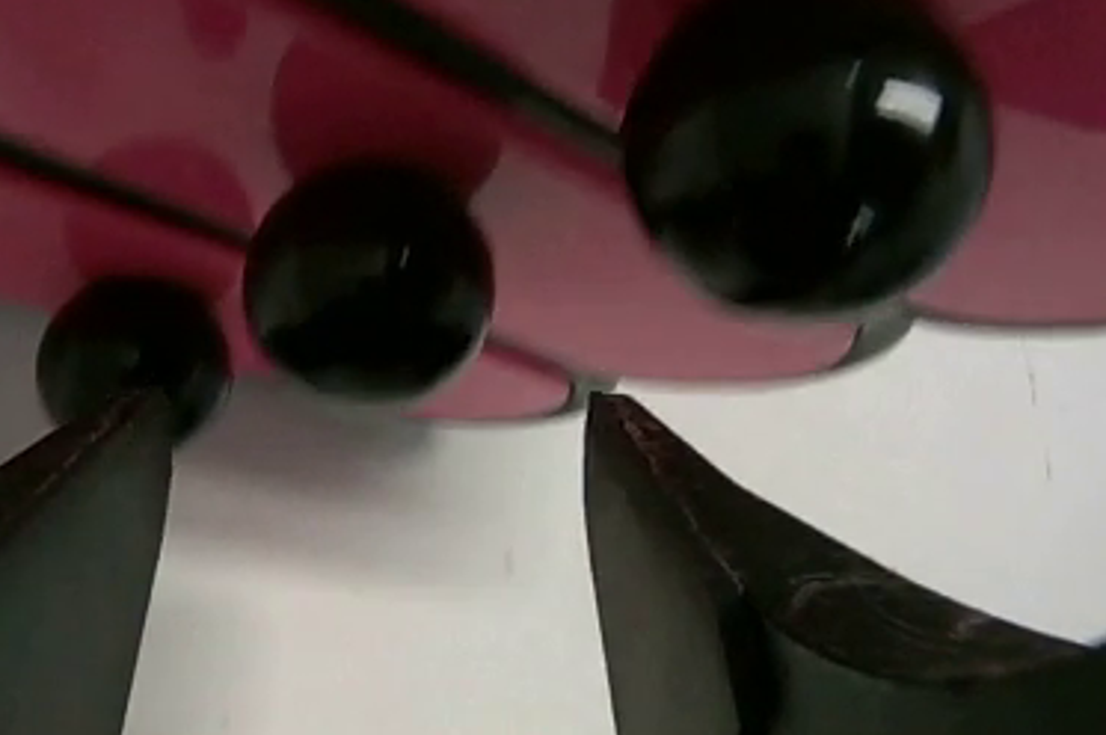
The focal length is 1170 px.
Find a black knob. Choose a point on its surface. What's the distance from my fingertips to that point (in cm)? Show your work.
Where the fingertips would meet: at (371, 418), depth ~ 14.9 cm
Black knob: at (808, 120), depth ~ 9.2 cm
Forward = object depth - fingertip depth = 9.2 - 14.9 = -5.7 cm
Right of the fingertips ~ 3.7 cm
Down from the fingertips ~ -3.0 cm
Total distance = sqrt(forward**2 + right**2 + down**2) = sqrt((-5.7)**2 + 3.7**2 + (-3.0)**2) = 7.4 cm
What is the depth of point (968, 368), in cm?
48.0
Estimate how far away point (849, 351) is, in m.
0.188
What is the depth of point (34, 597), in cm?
9.8
